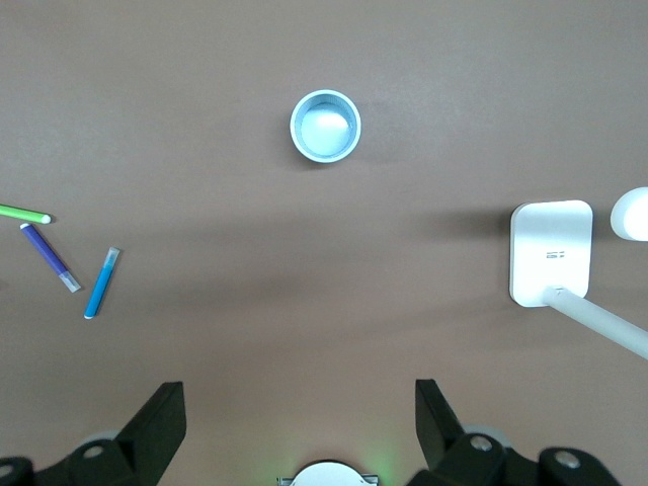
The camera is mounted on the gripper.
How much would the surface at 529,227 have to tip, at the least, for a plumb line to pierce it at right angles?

1 deg

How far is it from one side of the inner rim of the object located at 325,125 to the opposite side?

82 millimetres

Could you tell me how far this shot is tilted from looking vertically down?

12 deg

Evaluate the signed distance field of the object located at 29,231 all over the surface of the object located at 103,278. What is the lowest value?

23 millimetres

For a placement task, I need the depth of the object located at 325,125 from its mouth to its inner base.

89 millimetres

